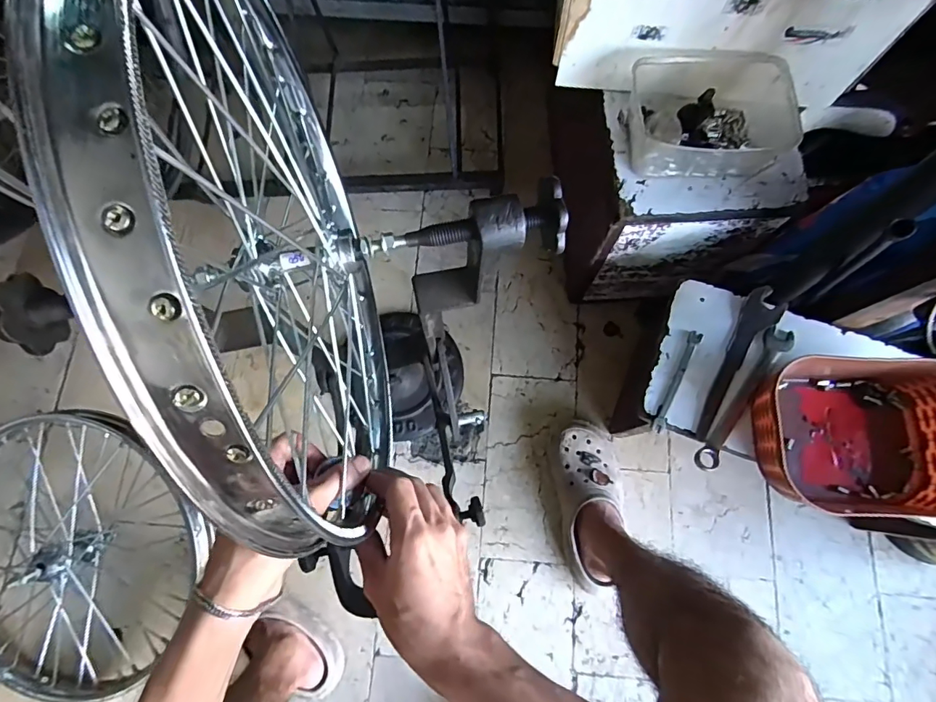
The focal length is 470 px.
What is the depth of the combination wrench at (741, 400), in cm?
55.7
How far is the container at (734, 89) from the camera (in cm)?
55.1
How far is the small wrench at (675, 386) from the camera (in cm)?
56.4
